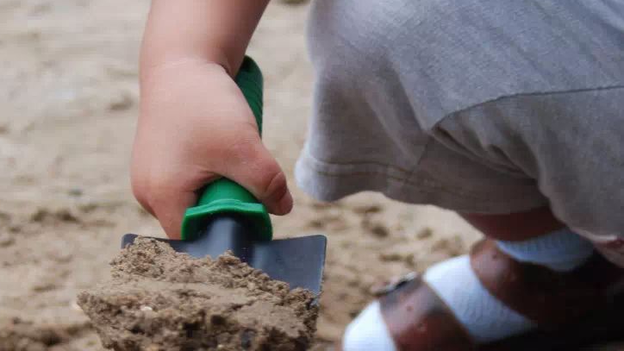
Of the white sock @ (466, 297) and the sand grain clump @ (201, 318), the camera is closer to the sand grain clump.
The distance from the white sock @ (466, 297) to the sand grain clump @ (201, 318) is 30.0 cm.
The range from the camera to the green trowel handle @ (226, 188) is 68.6 cm.
